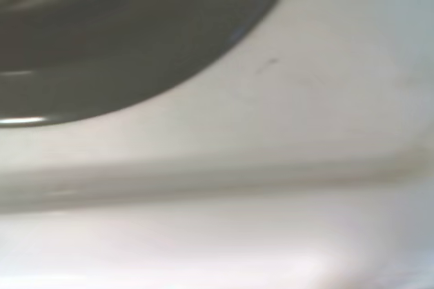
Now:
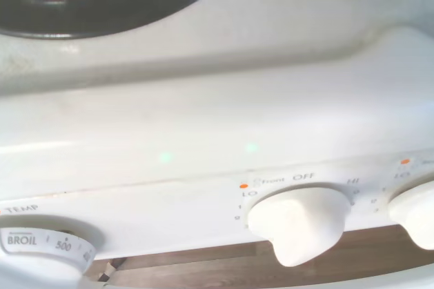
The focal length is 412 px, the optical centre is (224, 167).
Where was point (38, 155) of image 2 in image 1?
out of view
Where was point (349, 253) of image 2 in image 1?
hidden
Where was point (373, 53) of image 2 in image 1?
out of view
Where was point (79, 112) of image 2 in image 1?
[25, 249]
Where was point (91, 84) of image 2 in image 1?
[46, 200]
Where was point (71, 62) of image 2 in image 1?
[21, 160]
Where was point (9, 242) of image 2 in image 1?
out of view
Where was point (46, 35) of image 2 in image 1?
out of view
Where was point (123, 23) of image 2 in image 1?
[97, 109]
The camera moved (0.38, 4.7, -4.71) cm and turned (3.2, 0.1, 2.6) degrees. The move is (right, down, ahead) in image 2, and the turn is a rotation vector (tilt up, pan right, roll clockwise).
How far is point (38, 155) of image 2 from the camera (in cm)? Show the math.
In image 1: out of view, so can't triangulate
Depth ≈ 15.1 cm
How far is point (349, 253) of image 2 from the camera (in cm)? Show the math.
In image 1: hidden, so can't triangulate
Depth ≈ 106.6 cm
